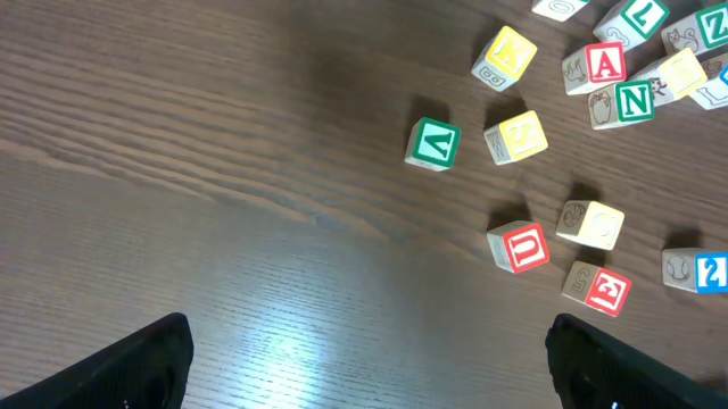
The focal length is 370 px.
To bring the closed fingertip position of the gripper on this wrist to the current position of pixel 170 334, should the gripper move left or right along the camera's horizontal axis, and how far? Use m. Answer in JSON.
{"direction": "left", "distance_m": 0.046}

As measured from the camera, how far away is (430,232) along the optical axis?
0.967 feet

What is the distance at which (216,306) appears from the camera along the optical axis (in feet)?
0.929

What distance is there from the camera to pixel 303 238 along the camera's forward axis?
28.7 centimetres

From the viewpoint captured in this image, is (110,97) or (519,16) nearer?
(110,97)

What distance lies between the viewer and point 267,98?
0.284 m

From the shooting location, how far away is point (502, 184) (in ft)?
0.980

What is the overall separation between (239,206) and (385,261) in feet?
0.396

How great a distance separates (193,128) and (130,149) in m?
0.050

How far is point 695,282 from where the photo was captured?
11.08 inches

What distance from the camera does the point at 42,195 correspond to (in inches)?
10.74

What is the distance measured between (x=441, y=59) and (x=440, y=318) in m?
0.207

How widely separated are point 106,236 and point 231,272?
0.097 meters

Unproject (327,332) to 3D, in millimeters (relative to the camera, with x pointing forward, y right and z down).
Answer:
(289, -31, 100)

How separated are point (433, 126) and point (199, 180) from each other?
180 millimetres

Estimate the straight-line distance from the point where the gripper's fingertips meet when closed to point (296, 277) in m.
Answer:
0.201

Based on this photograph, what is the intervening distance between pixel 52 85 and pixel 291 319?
9.88 inches

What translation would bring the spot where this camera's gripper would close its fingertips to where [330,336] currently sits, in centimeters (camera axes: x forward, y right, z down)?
(19.4, -2.8, 6.9)

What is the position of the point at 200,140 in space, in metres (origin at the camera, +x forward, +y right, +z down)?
(0.281, -0.127, -0.050)

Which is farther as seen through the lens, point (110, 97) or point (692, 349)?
point (692, 349)

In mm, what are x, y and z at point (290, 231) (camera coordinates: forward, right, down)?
(286, -59, 20)

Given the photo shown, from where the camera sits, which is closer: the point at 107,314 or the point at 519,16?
the point at 107,314

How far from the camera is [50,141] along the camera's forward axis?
27.3 centimetres

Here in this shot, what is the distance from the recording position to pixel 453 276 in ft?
0.973

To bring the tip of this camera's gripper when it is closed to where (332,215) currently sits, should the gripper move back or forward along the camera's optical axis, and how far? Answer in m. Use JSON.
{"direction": "forward", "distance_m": 0.193}
